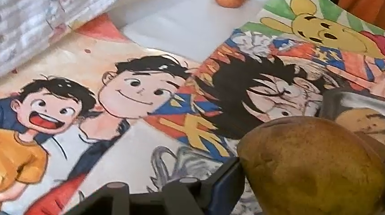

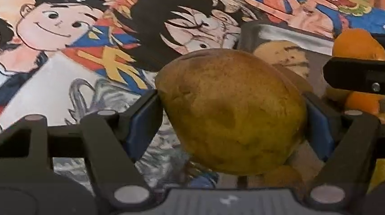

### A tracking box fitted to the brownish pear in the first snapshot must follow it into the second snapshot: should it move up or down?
up

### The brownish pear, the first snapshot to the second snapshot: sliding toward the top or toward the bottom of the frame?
toward the top

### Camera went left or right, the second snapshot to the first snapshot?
left

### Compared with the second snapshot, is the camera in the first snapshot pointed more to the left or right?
left

